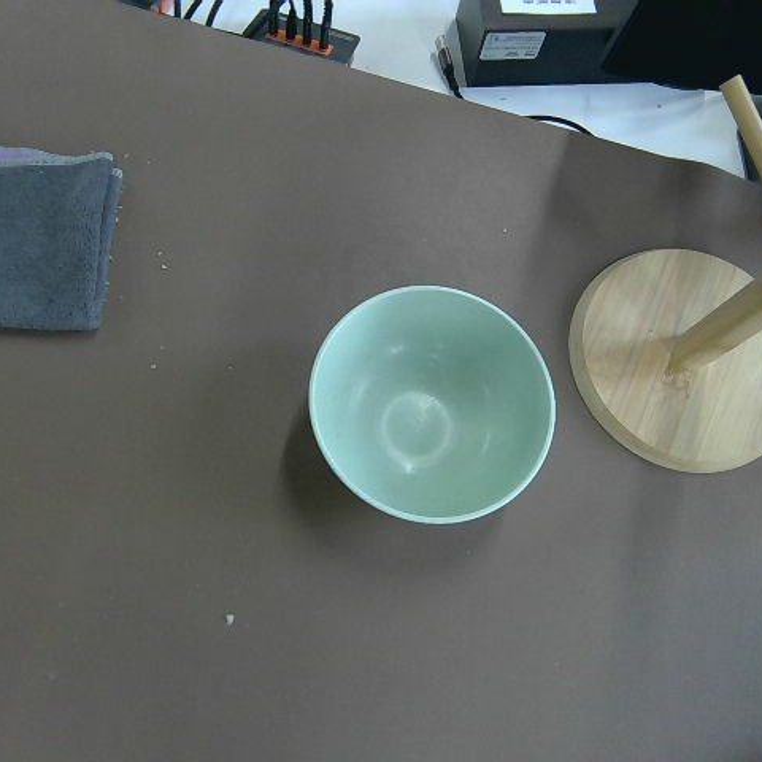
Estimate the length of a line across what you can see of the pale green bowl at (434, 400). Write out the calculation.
Physical size ≈ 13.2 cm
Edge pixels: (344, 317), (518, 491)
Apparent size = √((518 - 344)² + (491 - 317)²) = 246 px
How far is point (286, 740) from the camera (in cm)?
39.1
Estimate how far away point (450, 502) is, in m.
0.398
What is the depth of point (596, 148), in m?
0.524
